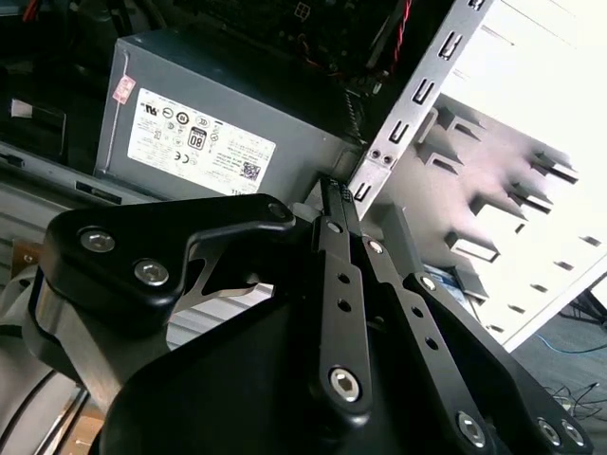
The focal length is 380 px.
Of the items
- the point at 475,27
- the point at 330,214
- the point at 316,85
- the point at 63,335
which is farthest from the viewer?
the point at 316,85

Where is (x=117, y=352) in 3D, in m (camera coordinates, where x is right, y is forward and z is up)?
(-0.034, 0.069, -0.023)

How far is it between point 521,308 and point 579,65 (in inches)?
11.58

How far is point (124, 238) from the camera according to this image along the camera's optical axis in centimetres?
8.0

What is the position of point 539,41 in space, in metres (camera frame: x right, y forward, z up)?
(0.202, 0.317, 0.158)

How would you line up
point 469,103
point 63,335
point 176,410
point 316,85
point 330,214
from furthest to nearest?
point 469,103, point 316,85, point 330,214, point 63,335, point 176,410

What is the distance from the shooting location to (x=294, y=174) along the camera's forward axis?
8.58 inches

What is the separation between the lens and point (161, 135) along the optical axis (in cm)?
20.9

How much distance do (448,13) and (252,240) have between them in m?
0.133

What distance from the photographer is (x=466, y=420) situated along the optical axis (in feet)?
0.213

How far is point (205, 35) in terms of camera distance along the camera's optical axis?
27.6 cm

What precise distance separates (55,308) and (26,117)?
186 mm

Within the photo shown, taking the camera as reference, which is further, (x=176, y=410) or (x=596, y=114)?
(x=596, y=114)

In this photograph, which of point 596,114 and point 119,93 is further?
point 596,114

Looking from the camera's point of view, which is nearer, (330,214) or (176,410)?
(176,410)

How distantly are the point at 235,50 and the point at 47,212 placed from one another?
0.308 meters

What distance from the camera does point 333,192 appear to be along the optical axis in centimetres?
15.5

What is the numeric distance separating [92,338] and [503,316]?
1.723 feet

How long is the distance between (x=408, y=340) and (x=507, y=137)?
0.343 meters

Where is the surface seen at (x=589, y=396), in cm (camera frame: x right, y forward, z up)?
(143.9, 186.4, -86.0)

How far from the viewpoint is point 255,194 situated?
0.392 ft

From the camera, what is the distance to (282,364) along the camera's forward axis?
0.238 feet

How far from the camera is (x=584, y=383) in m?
1.814
